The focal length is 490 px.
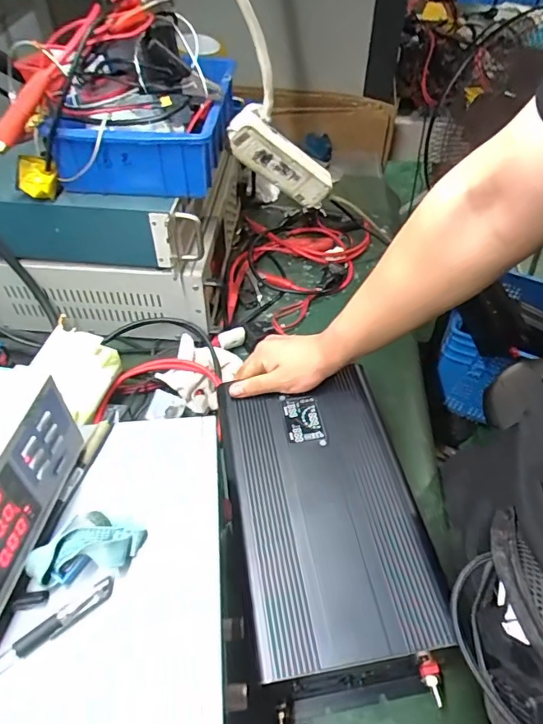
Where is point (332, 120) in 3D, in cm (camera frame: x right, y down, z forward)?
(16.7, -65.9, 133.2)

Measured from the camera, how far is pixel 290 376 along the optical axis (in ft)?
1.846

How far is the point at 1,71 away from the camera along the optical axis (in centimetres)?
95.8

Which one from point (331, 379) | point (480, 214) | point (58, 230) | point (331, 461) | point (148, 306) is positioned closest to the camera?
point (480, 214)

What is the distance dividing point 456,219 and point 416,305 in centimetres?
9.4

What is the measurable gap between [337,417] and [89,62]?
543 millimetres

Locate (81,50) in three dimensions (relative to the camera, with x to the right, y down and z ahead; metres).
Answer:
(-0.232, -0.379, 0.593)

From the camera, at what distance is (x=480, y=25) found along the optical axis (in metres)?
1.850

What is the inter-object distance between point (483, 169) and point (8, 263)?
2.116ft

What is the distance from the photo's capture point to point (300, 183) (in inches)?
29.49

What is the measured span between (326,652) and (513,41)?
1864 mm

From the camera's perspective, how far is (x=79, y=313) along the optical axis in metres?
0.773

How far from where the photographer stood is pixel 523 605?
0.978ft

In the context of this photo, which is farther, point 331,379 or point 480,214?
point 331,379

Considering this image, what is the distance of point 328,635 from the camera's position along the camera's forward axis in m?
0.402

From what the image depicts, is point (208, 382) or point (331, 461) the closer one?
point (331, 461)

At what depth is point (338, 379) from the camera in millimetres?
582

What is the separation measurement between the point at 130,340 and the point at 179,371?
14.8cm

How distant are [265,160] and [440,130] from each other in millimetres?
735

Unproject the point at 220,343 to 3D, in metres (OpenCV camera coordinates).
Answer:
(-0.078, -0.029, 0.756)

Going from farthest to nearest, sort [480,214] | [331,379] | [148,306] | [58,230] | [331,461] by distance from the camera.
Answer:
[148,306], [58,230], [331,379], [331,461], [480,214]

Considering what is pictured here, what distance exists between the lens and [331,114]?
1.348 metres
